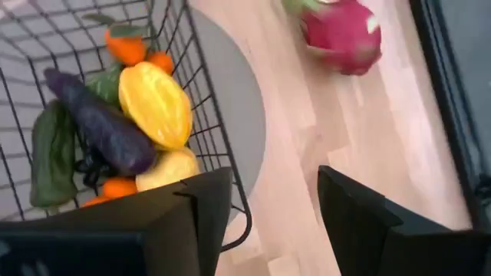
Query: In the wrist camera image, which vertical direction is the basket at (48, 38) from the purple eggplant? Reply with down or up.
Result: up
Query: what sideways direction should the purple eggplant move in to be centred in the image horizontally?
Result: right
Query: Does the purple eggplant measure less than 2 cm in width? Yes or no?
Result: no
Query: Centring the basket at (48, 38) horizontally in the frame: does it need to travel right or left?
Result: right
